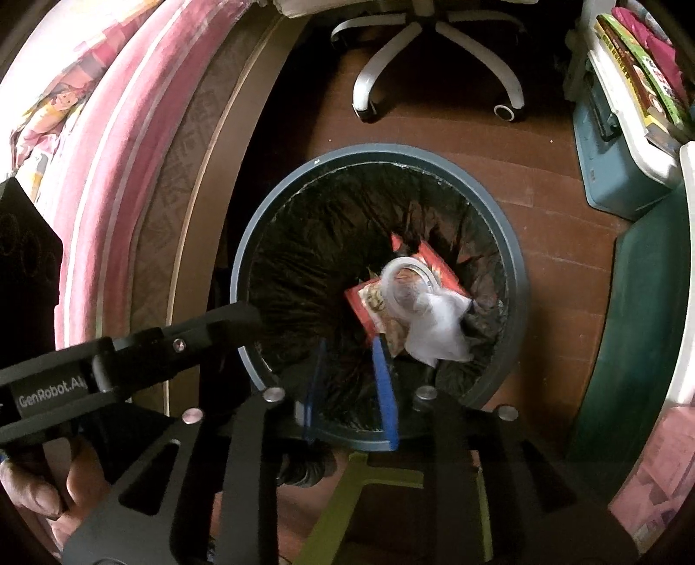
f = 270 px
**How much distance separates the camera from the spot at (172, 337)? No need to be exact.**
Around 0.08 m.

**What's the z-distance of the spot at (354, 154) from the camera? No need to be exact.**
Around 0.23 m.

**closest to cam between the spot at (327, 252) and the spot at (339, 84)?**
The spot at (327, 252).

